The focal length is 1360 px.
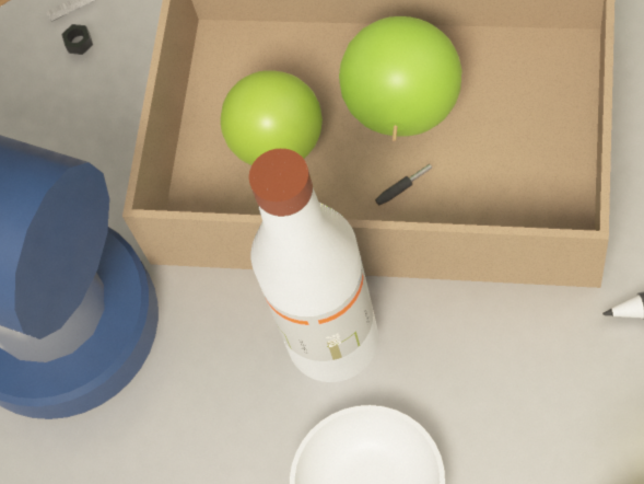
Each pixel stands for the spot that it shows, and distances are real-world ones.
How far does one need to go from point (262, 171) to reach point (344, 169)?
0.258 m

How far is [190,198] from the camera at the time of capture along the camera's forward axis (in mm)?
936

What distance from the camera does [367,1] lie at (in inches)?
37.48

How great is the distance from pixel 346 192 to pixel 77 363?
0.699 feet

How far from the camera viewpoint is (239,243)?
0.873 metres

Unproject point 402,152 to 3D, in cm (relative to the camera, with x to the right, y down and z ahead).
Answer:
(5.5, -6.1, 93.0)

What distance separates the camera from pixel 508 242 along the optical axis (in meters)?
0.827

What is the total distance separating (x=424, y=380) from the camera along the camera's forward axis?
864 mm

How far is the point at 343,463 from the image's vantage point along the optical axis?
0.843 metres

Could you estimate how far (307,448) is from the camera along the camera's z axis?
831 millimetres

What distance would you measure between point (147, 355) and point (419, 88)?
9.74 inches

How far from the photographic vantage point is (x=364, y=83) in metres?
0.877

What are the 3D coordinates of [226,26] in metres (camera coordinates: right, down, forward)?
(-0.069, -0.157, 0.991)

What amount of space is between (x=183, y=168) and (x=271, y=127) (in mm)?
94

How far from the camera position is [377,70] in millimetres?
871

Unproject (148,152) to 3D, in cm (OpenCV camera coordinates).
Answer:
(-11.3, -5.8, 88.5)

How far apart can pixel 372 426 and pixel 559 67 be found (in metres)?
0.289
